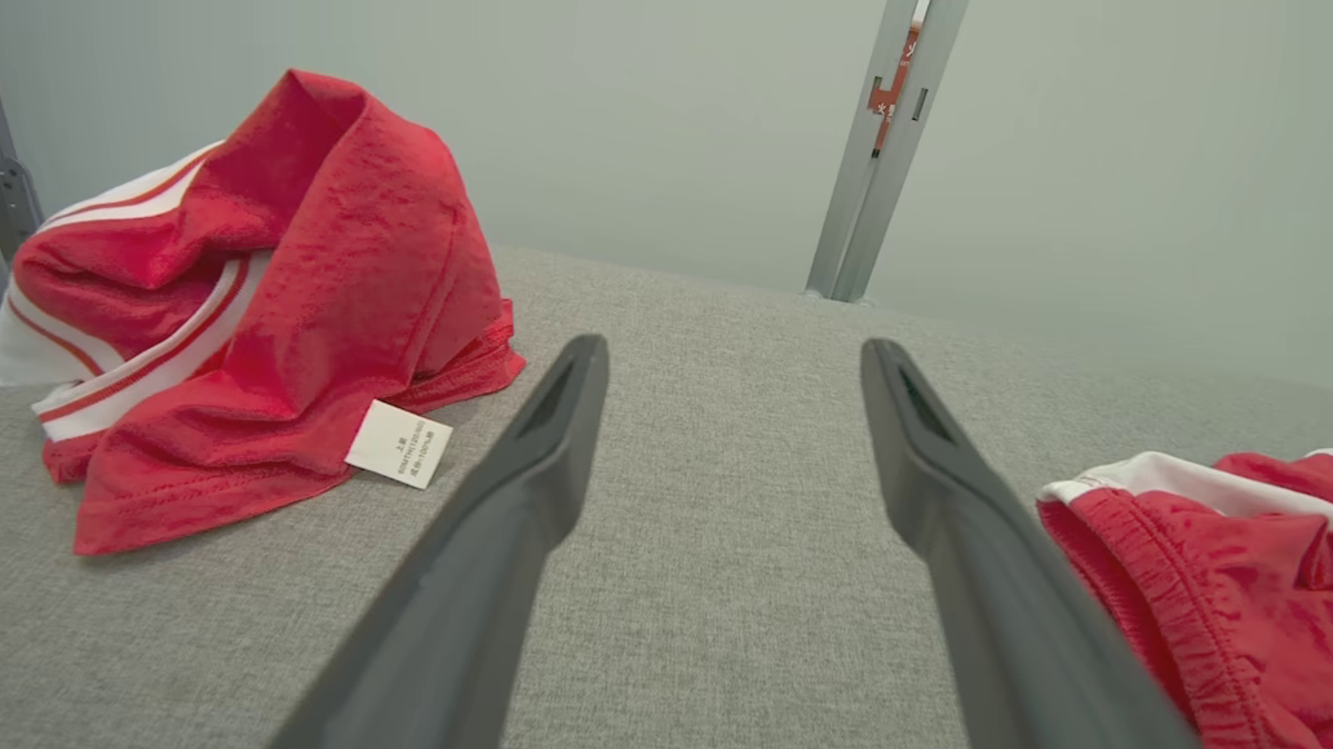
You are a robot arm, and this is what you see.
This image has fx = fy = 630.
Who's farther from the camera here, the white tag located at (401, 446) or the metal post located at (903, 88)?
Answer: The metal post.
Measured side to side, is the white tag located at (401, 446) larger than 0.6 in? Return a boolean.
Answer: True
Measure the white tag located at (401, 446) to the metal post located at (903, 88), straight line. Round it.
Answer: 24 in.
